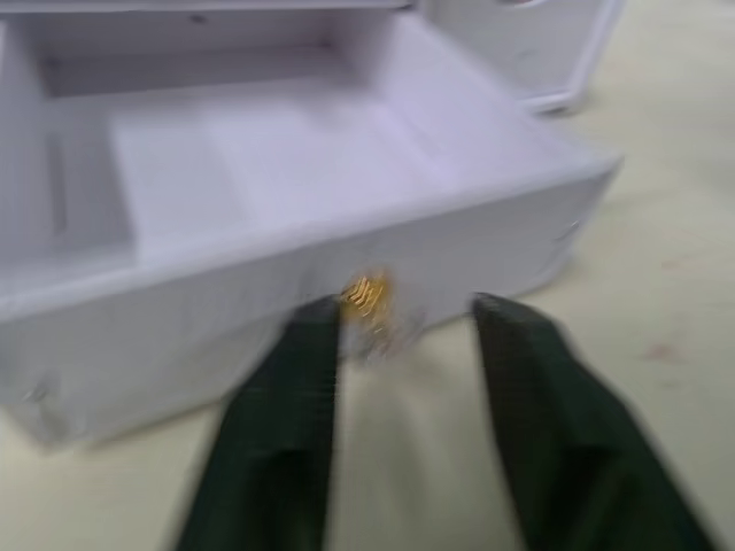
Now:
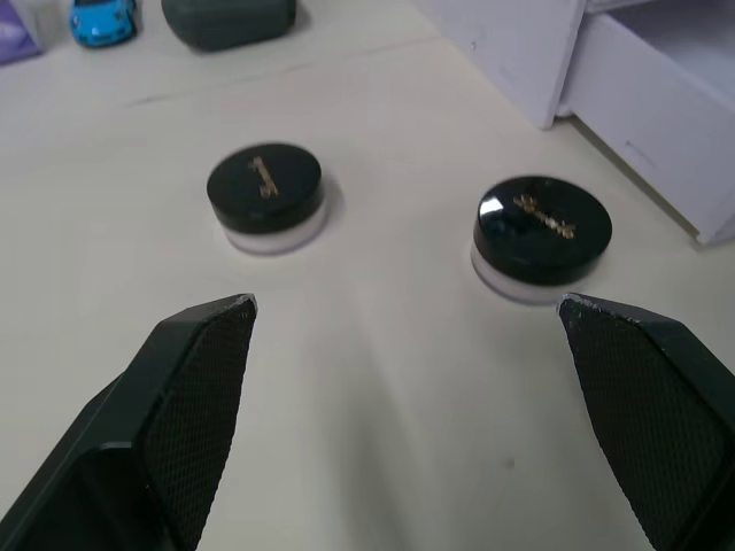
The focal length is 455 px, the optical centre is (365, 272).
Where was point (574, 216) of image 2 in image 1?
out of view
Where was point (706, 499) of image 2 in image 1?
on the gripper
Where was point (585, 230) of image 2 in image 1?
out of view
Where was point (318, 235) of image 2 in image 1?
out of view
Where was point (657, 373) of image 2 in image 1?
on the gripper
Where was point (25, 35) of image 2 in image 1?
out of view
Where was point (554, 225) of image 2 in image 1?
out of view
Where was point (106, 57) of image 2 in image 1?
out of view
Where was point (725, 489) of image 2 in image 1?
on the gripper
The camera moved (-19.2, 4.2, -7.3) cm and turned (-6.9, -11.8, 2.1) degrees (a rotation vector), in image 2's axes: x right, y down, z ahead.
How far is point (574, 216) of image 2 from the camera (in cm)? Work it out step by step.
In image 1: out of view, so can't triangulate
Estimated depth ≈ 17.5 cm
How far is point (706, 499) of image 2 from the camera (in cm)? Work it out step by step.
In image 1: it moves with the camera, so can't triangulate
Estimated depth ≈ 5.9 cm
